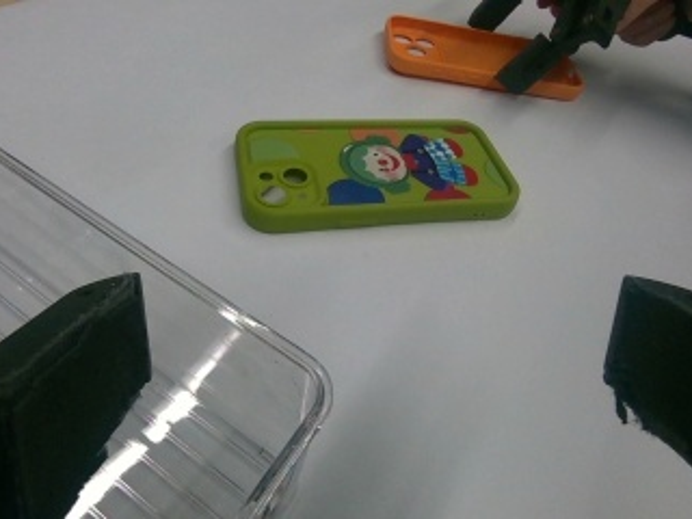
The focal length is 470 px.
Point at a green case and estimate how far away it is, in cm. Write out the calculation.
Pixel: (334, 174)
Endpoints: (241, 177), (513, 177)
Apparent span = 513 - 241 = 272 px
Real span ≈ 15.0 cm
Distance = focal length × real span / apparent span = 470 × 15.0 / 272 = 25.9 cm
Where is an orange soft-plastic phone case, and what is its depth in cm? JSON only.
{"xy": [435, 50], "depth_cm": 36.9}
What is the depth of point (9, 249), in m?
0.204
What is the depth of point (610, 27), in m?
0.301
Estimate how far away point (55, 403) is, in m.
0.061
